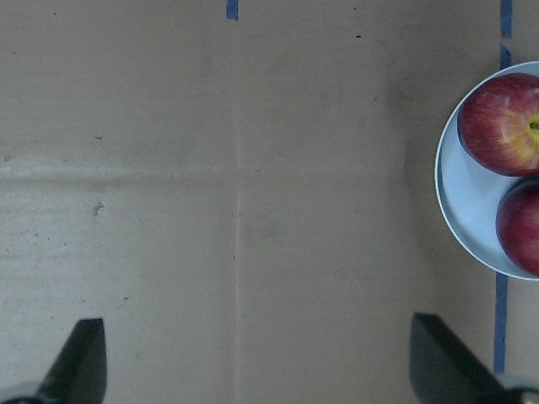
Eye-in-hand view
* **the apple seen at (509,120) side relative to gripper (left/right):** Right.
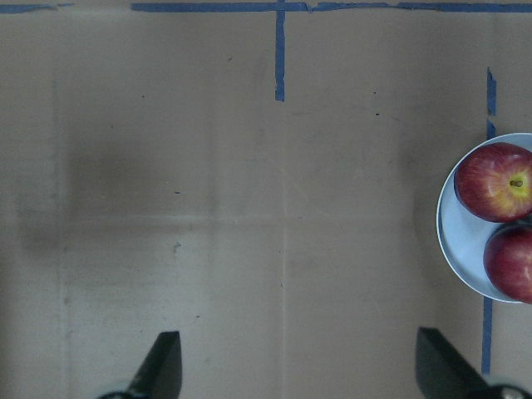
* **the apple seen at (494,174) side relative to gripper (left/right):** Right.
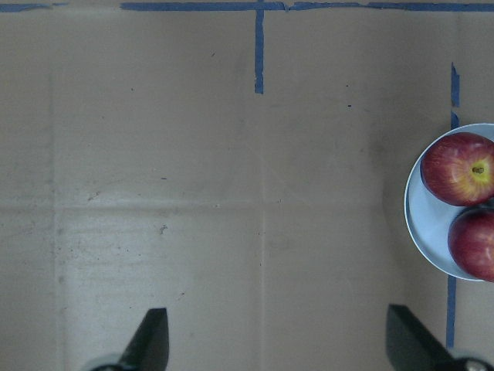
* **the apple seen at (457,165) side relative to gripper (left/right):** Right.
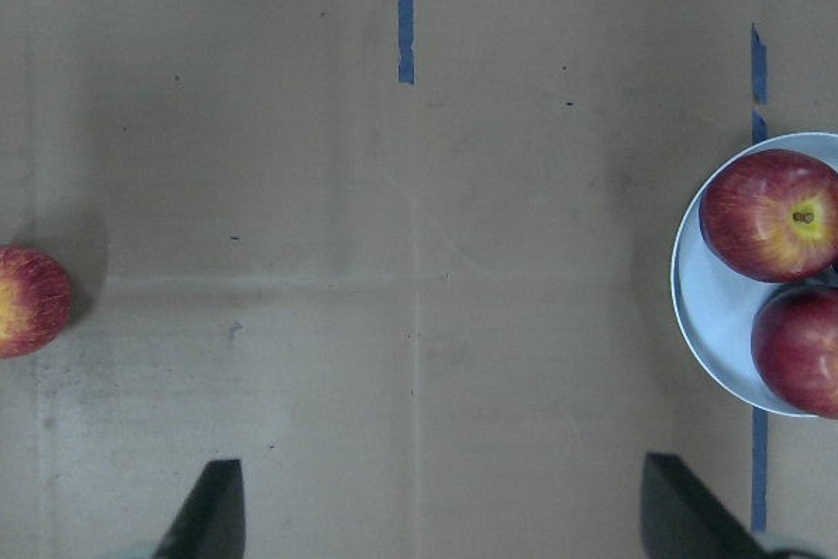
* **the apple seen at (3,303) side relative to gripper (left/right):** Left.
